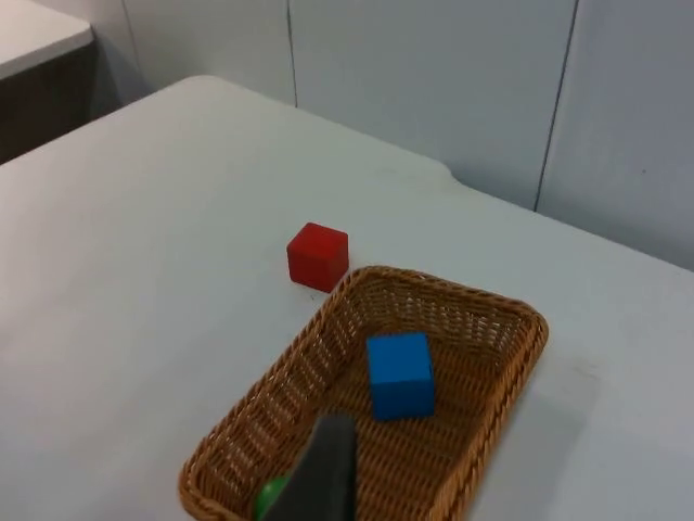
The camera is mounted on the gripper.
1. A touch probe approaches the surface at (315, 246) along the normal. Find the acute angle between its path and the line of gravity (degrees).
1
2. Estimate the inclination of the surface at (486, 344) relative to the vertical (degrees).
28
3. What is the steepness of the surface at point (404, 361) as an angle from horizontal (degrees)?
2
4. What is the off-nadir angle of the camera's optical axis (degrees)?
50
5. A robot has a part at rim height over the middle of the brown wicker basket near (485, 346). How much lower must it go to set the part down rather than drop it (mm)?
52
